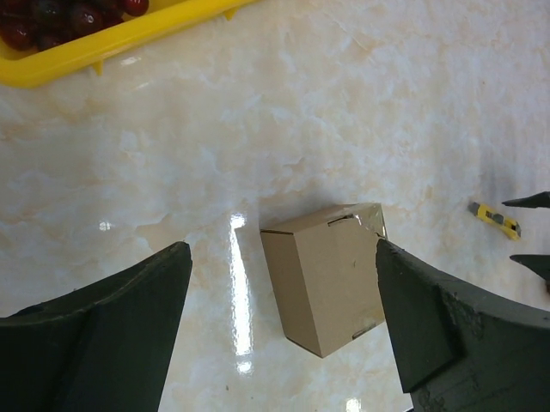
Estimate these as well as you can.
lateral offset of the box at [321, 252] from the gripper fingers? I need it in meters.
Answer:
0.034 m to the right
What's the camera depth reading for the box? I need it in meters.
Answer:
0.283 m
